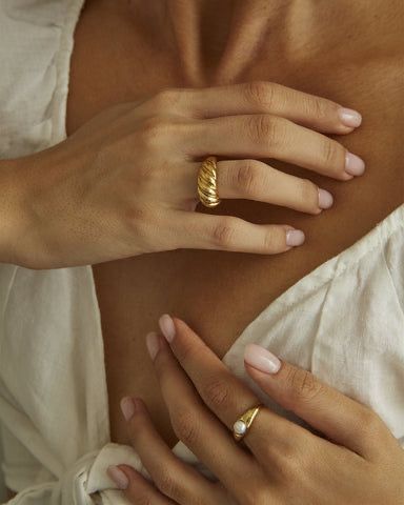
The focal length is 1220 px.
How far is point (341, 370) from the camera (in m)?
0.53
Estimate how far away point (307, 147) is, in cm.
53.3
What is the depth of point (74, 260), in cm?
58.2
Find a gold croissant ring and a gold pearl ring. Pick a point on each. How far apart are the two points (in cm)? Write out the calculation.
Gold croissant ring: pixel (208, 182), depth ≈ 53.2 cm
Gold pearl ring: pixel (245, 422), depth ≈ 52.9 cm
Offset across the image ≈ 10.5 cm
Depth offset = 53.2 − 52.9 = 0.3 cm
Straight-line distance = √(offset across the image² + depth offset²) = √(10.5² + 0.3²) = 10.5 cm
